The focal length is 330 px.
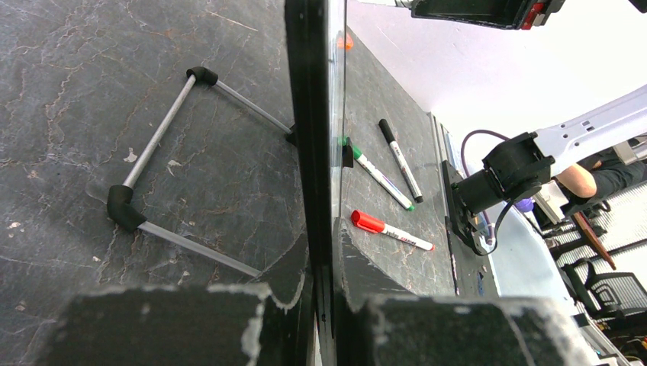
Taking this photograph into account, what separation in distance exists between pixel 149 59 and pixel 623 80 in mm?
899

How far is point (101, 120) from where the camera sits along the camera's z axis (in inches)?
7.45

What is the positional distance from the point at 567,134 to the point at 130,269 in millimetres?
551

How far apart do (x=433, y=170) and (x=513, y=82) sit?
0.342m

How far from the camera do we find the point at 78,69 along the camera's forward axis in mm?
196

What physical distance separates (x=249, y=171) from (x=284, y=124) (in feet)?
0.279

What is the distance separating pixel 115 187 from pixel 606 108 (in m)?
0.588

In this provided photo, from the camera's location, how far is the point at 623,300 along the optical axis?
2.255m

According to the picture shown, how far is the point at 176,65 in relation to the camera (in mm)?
258

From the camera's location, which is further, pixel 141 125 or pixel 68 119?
pixel 141 125

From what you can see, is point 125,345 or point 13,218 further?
point 13,218

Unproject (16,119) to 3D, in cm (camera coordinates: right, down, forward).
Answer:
(-15.2, -3.2, 15.9)

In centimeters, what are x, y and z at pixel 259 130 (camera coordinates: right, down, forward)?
(-6.1, -4.8, 29.0)

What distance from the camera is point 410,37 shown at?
70.9 centimetres

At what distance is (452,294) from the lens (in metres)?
0.393

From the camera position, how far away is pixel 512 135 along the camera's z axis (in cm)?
81.9

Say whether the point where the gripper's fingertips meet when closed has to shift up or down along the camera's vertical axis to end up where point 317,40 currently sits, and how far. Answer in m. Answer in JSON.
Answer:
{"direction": "up", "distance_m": 0.042}

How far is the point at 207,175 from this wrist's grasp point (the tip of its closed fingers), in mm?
112

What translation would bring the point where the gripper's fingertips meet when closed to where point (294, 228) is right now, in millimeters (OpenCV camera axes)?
(-25, 16, 109)

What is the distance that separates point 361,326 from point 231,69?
12.33 inches

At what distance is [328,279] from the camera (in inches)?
3.32

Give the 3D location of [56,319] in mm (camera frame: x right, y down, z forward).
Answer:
(-110, 54, 132)

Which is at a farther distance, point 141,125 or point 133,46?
point 133,46

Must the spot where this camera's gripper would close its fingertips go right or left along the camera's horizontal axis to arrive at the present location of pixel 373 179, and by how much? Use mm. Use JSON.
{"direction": "right", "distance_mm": 55}

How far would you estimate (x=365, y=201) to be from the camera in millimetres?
357

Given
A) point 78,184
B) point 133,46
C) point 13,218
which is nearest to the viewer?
point 13,218

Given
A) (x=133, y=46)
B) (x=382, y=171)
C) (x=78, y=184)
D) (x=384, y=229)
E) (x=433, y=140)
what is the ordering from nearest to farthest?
(x=78, y=184) < (x=133, y=46) < (x=384, y=229) < (x=382, y=171) < (x=433, y=140)
